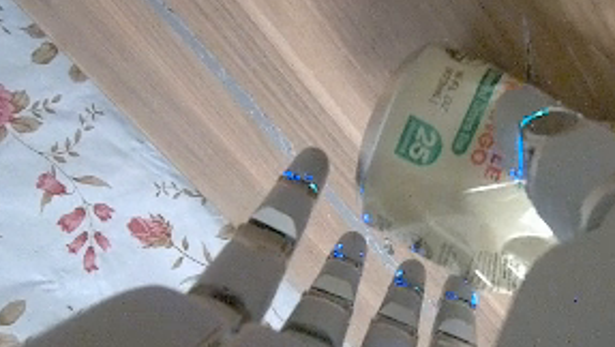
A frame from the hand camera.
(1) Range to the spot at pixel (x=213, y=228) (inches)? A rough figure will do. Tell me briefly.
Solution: 23 inches or so.
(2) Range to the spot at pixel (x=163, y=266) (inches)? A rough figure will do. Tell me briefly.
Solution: 22 inches or so.
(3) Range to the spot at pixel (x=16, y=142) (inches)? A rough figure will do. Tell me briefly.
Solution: 22 inches or so.
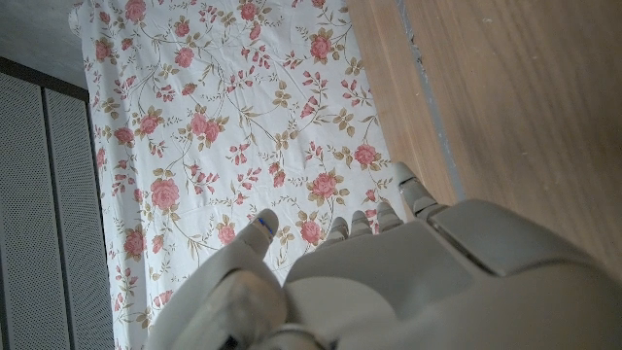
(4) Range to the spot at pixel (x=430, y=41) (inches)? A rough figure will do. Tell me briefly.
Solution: 9 inches or so.
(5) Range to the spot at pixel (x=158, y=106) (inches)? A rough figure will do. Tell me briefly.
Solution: 25 inches or so.
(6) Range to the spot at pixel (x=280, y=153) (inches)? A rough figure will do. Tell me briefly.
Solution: 22 inches or so.
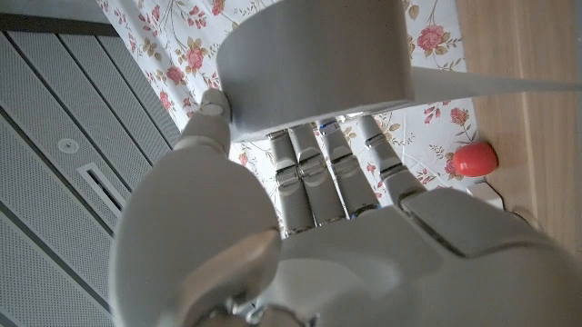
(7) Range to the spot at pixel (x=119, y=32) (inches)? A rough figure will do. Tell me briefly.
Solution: 27 inches or so.
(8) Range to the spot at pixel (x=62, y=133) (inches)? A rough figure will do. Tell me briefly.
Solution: 39 inches or so.
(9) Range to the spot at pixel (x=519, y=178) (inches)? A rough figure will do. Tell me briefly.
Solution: 16 inches or so.
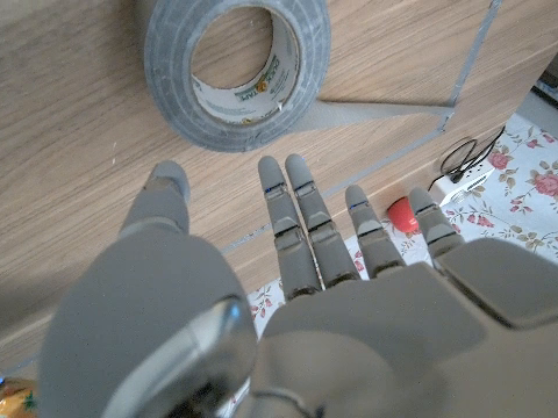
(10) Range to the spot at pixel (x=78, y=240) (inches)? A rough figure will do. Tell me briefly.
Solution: 12 inches or so.
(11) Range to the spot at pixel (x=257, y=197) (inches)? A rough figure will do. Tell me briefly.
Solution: 15 inches or so.
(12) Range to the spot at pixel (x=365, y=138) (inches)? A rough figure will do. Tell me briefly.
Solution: 15 inches or so.
